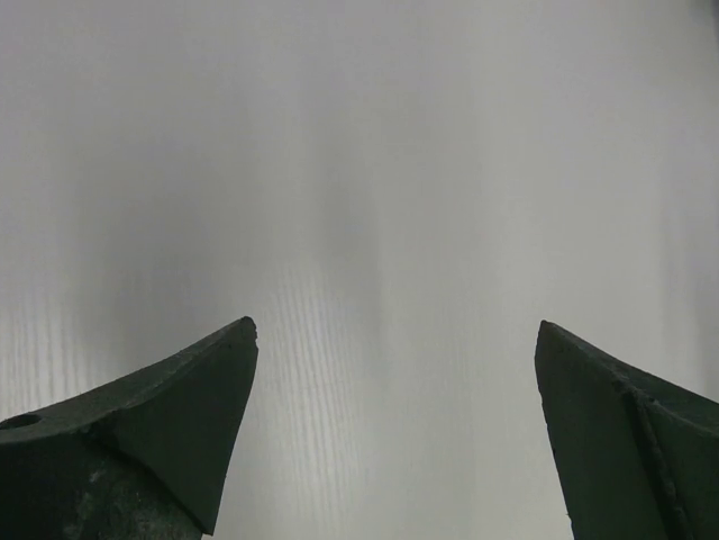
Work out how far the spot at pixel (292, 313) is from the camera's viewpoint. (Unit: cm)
Approx. 28.5 cm.
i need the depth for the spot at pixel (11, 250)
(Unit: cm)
Approx. 23.1 cm.
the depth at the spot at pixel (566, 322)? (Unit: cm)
Approx. 38.1 cm.
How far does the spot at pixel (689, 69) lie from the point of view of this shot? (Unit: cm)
Approx. 49.4 cm.
